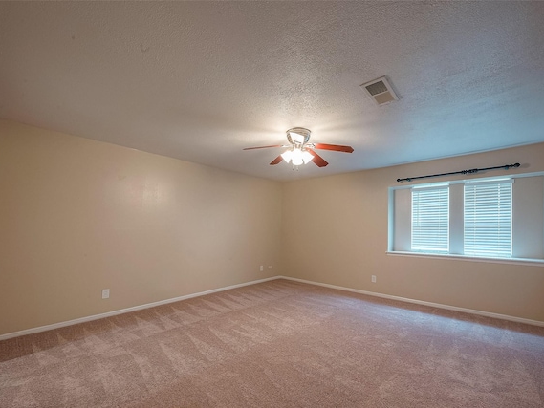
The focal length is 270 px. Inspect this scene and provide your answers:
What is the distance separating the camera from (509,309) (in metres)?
3.73

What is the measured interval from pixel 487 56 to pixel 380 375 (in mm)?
2656

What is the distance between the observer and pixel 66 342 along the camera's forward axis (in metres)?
3.02

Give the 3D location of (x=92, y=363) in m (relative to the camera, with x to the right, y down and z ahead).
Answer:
(-1.71, 1.52, 2.58)

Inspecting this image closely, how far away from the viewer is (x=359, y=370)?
2.44 metres

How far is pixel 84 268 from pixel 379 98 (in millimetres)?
4150

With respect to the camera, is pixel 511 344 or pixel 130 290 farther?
pixel 130 290

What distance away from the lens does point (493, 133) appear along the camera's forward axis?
3.23 metres

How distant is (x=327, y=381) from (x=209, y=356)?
1178mm

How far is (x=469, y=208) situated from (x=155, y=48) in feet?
16.0

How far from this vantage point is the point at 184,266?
478 cm

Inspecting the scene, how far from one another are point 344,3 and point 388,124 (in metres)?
1.87

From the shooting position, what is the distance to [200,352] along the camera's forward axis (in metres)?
2.79

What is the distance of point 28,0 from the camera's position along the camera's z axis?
1457mm

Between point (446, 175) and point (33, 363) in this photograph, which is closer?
point (33, 363)

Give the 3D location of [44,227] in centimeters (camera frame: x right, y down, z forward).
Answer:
(-283, 30, 338)

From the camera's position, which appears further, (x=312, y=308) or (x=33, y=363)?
(x=312, y=308)

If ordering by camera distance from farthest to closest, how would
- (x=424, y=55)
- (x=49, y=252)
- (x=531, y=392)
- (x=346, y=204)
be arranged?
1. (x=346, y=204)
2. (x=49, y=252)
3. (x=531, y=392)
4. (x=424, y=55)

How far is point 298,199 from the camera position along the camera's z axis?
6478 mm

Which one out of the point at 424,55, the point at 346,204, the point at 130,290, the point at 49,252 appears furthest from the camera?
the point at 346,204

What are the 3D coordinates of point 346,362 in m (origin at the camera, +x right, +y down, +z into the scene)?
(0.73, 1.55, 2.58)

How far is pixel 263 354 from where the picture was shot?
2732mm

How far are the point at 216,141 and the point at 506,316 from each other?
482cm
